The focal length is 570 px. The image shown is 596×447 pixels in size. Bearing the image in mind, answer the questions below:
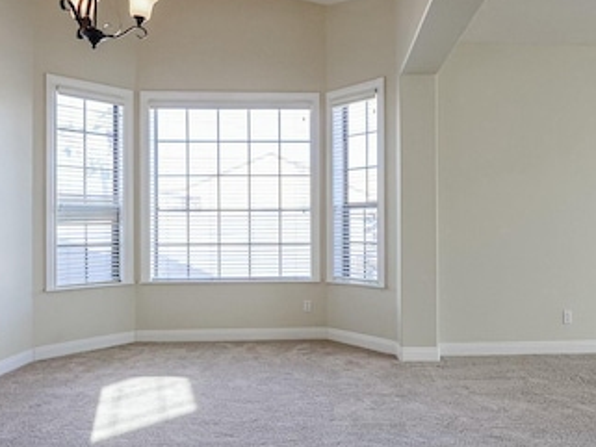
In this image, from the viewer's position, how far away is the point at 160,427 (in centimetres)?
330

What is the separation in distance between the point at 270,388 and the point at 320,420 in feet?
2.44

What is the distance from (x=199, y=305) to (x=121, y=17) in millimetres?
2741

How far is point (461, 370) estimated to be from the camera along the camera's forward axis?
4.43 meters

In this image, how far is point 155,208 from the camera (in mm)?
5687

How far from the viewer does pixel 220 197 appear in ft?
18.8

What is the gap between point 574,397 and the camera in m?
3.61

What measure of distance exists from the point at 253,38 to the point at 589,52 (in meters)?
3.14

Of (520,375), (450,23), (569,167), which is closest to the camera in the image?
(450,23)

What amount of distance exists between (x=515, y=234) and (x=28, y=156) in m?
4.17

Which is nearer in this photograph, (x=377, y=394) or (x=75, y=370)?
(x=377, y=394)

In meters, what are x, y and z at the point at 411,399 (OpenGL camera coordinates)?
(0.75, -1.16, -3.69)

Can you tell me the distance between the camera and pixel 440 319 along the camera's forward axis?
4982mm

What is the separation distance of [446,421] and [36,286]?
3.53 m

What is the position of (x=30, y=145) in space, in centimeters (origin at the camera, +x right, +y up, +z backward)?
(-215, 63, -498)

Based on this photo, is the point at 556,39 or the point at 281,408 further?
the point at 556,39

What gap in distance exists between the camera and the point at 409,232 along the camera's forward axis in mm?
4761

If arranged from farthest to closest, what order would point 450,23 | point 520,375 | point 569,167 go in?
point 569,167 > point 520,375 > point 450,23

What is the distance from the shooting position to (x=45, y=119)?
5.06 metres

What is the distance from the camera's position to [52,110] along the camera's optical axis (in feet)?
16.7

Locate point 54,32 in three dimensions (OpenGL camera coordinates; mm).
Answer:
(-2000, 1594, -5101)

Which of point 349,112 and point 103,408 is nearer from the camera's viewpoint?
point 103,408

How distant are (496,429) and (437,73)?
9.50 ft
